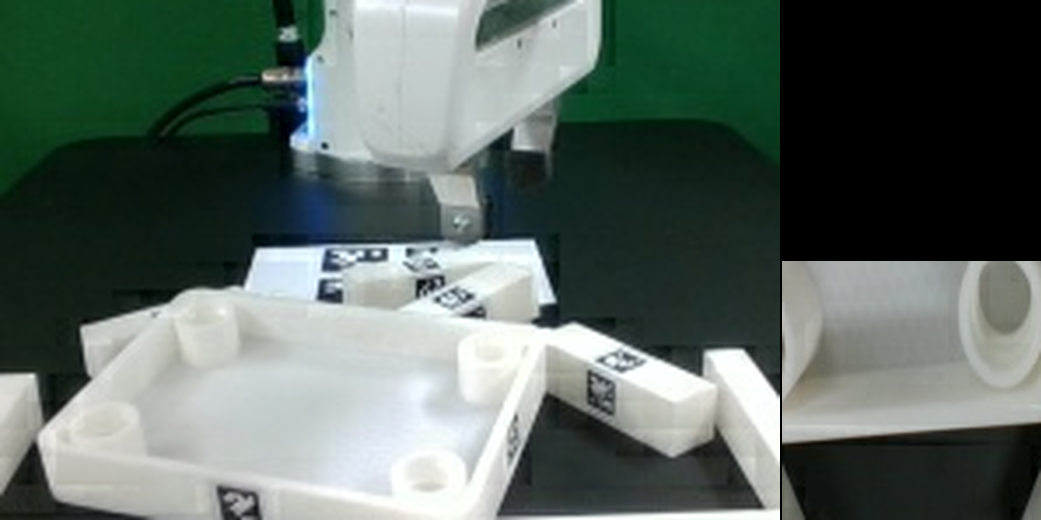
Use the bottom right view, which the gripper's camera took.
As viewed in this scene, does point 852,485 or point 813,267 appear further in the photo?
point 852,485

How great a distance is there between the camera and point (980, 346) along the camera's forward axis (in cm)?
15.9

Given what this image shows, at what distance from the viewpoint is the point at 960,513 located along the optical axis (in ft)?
0.725

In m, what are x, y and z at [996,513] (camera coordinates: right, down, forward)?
(0.046, 0.038, 0.219)

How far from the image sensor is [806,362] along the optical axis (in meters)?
0.191

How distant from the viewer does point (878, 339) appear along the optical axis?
20.1cm

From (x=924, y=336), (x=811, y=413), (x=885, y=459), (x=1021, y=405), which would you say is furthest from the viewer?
(x=885, y=459)

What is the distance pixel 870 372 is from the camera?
0.668ft

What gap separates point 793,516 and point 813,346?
2.16 inches

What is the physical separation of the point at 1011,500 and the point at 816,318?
11.2 cm

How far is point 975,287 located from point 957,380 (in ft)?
0.093

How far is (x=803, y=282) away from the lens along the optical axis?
19.3cm

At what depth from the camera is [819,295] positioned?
0.655 feet

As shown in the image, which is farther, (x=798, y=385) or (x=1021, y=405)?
(x=798, y=385)

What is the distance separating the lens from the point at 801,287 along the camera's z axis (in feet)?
0.625

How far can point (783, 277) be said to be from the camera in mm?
186

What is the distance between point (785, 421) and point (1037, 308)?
10.6 centimetres

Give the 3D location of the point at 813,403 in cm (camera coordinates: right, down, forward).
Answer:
(-4.1, 0.3, 18.3)

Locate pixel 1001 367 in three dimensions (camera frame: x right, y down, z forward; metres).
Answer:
(0.035, -0.005, 0.155)

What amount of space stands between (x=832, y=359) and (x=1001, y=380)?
89 mm

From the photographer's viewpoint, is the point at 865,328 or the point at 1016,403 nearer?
the point at 1016,403

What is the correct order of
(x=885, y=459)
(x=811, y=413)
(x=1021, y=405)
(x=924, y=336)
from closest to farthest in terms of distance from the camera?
1. (x=1021, y=405)
2. (x=811, y=413)
3. (x=924, y=336)
4. (x=885, y=459)

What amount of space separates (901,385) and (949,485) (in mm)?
52
